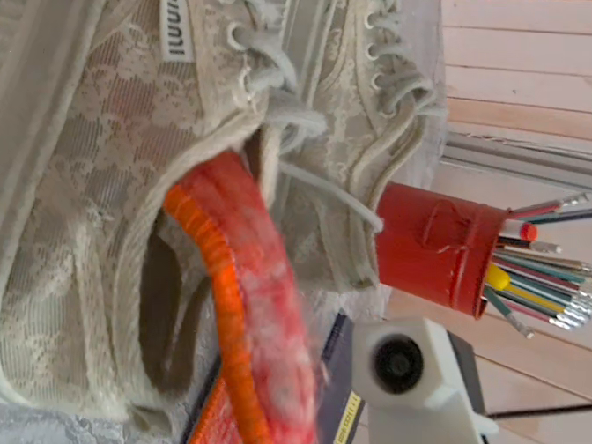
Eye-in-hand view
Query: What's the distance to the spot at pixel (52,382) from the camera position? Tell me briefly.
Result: It's about 15.6 centimeters away.
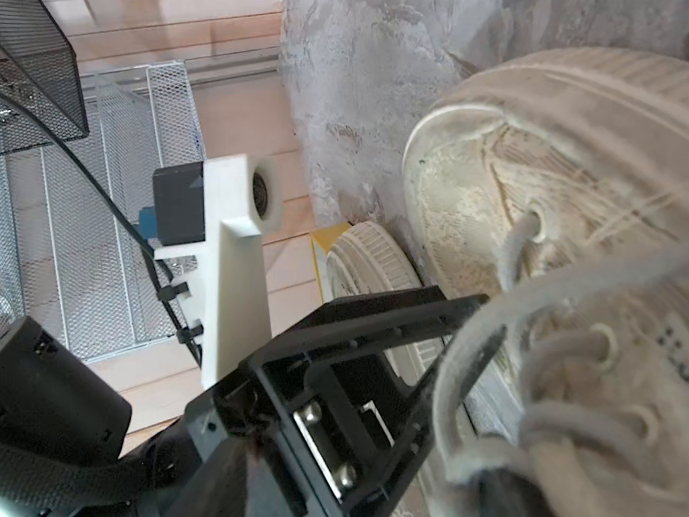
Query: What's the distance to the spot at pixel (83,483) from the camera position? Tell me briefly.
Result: It's about 18.5 centimeters away.
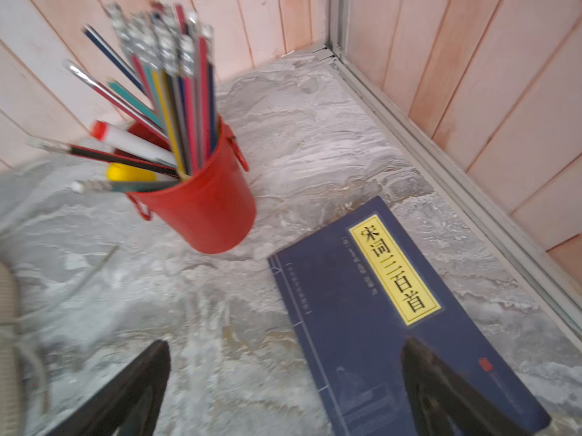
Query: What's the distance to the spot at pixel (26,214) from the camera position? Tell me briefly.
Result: It's about 34.7 centimeters away.
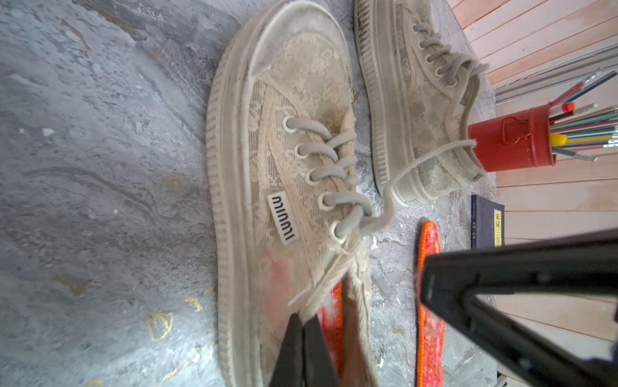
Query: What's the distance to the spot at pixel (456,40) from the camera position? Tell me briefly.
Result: It's about 42.2 centimeters away.
